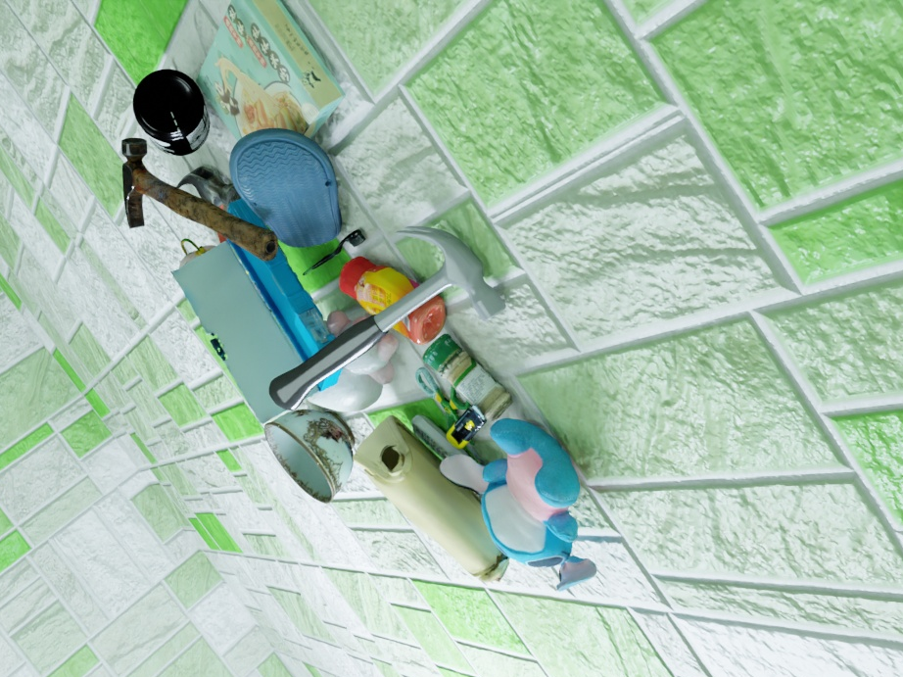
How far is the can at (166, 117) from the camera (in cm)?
108.0
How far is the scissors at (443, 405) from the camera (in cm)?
111.9
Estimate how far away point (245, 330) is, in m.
1.044
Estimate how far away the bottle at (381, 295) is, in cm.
102.5
